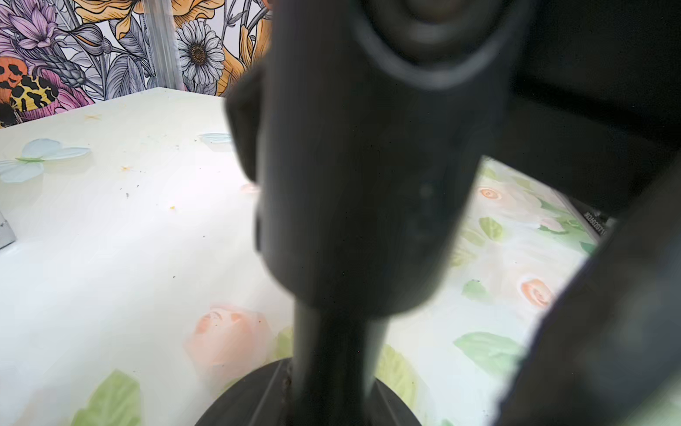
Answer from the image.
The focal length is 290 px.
What's the 3D distance the spot at pixel 177,17 to the spot at pixel 471,316? Answer in cm.
=> Roughly 74.7 cm.
Depth to the spot at pixel 471,316, please. Answer in cm.
=> Roughly 20.5 cm.
Seen from the camera, which is farther off, the spot at pixel 177,17 or the spot at pixel 107,209?
=> The spot at pixel 177,17.
Which one is more distant from the lens: the spot at pixel 106,99 or the spot at pixel 173,48?
=> The spot at pixel 173,48.
I'd like the distance from the camera to the spot at pixel 406,404. Answer in cm.
=> Roughly 15.2 cm.
